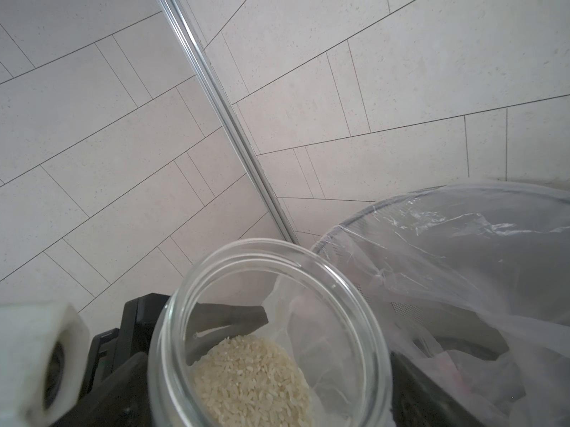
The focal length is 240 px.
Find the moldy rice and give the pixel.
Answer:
(251, 377)

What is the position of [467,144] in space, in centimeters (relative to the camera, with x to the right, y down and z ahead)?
(23.0, -8.0, 33.0)

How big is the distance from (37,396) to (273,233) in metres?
0.701

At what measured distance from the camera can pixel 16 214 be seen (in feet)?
1.325

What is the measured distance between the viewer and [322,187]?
0.570 meters

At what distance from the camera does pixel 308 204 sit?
646 mm

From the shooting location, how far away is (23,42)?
15.74 inches

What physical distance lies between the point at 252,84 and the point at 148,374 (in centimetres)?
53.9

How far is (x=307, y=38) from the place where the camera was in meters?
0.389

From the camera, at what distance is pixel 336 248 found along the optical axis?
1.034 feet

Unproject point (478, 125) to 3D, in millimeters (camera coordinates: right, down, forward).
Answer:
(228, -97, 312)

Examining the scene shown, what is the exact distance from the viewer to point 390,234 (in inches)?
12.33

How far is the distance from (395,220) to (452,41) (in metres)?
0.187

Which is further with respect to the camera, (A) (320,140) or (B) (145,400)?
(A) (320,140)

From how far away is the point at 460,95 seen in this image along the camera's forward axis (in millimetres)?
307

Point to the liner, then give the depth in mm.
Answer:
(487, 258), 260 mm

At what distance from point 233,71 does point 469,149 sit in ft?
1.497

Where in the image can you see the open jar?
(266, 332)

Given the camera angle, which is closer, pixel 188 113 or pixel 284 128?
pixel 284 128

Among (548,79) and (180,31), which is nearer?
(548,79)
